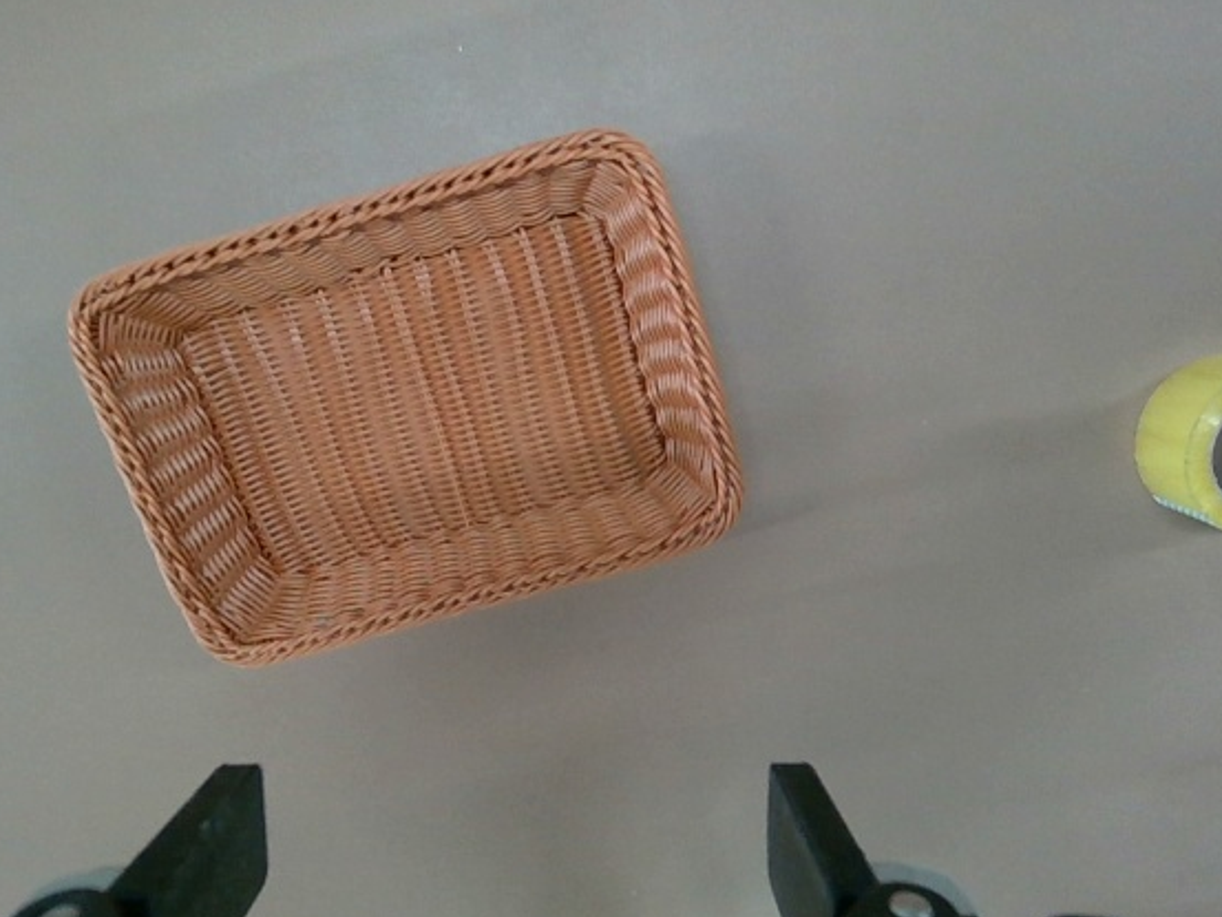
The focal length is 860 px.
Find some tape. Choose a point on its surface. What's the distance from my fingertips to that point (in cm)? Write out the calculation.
Where the fingertips would meet: at (518, 784), depth ≈ 16.4 cm
Tape: at (1203, 443), depth ≈ 52.2 cm
Ahead = object depth − fingertip depth = 52.2 − 16.4 = 35.8 cm
Right of the fingertips ≈ 39.8 cm
Down from the fingertips ≈ -7.3 cm
Straight-line distance = √(ahead² + right² + down²) = √(35.8² + 39.8² + (-7.3)²) = 54.0 cm
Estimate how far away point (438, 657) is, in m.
0.581
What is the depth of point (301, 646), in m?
0.513
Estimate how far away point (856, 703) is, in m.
0.594
